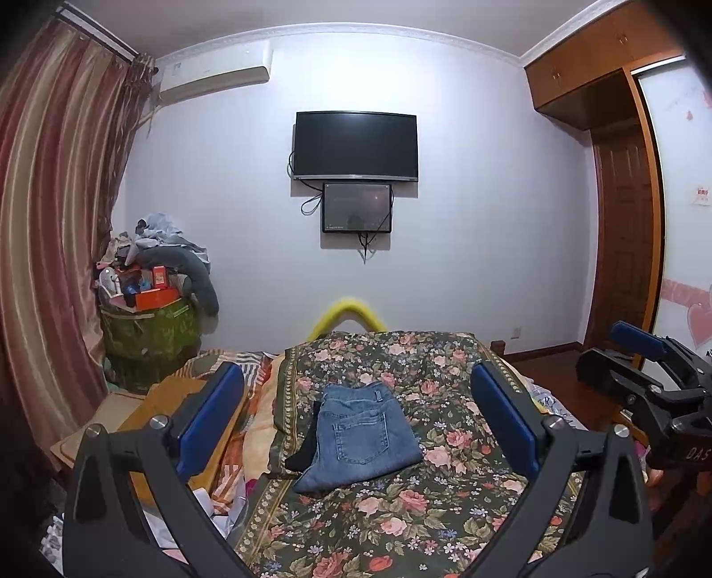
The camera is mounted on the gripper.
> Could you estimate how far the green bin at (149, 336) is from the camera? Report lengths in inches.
about 44.9 in
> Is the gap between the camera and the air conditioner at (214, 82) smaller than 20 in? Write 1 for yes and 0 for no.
0
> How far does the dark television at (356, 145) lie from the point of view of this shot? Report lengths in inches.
about 55.9 in
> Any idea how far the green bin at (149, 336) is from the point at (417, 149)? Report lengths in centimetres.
about 185.1 cm
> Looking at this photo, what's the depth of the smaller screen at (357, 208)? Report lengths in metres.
about 1.494 m
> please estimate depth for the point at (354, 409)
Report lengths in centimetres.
about 59.4 cm
